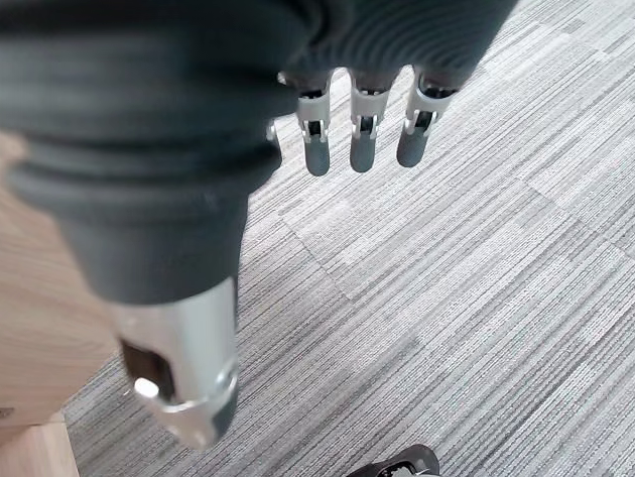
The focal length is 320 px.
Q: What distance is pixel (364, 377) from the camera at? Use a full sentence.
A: Along the camera's viewing axis, pixel (364, 377) is 52.1 cm out.
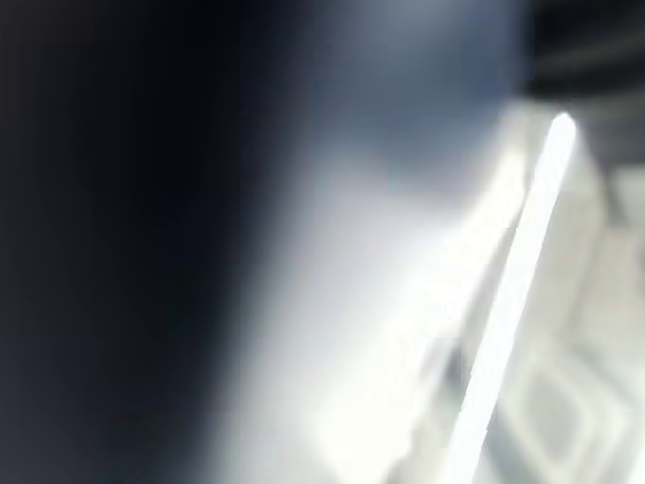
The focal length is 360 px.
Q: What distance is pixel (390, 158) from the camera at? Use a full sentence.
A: Along the camera's viewing axis, pixel (390, 158) is 12.4 cm out.
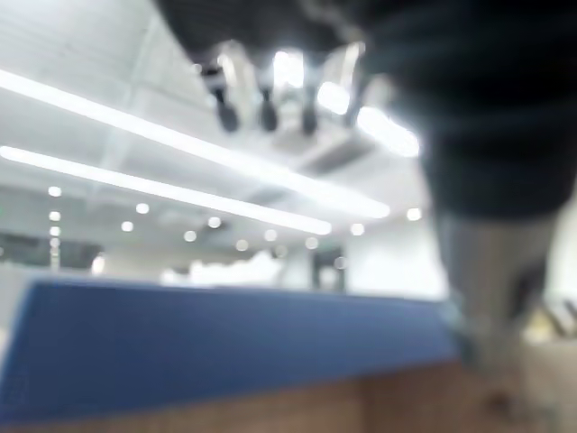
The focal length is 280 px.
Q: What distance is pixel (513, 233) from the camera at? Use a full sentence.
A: Along the camera's viewing axis, pixel (513, 233) is 10.1 cm out.
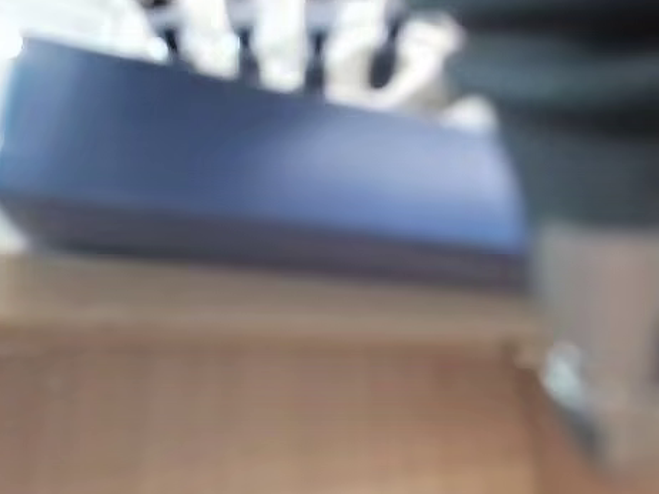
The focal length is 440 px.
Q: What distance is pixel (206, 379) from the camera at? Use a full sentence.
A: Along the camera's viewing axis, pixel (206, 379) is 34.7 cm out.
